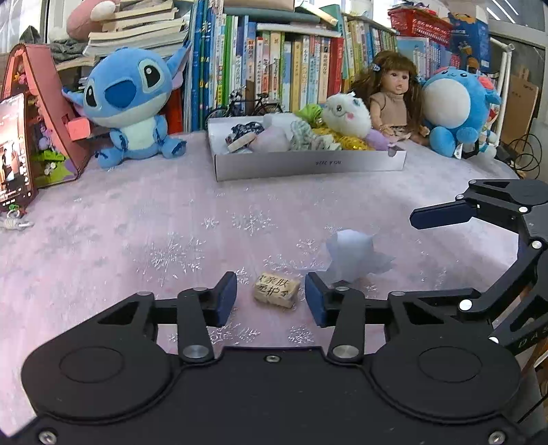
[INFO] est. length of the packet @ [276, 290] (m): 0.030
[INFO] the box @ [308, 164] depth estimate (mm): 329
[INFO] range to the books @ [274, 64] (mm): 500
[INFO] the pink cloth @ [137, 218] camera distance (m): 0.236
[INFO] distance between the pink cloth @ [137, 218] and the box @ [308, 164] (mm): 219
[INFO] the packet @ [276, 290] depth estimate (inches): 6.4
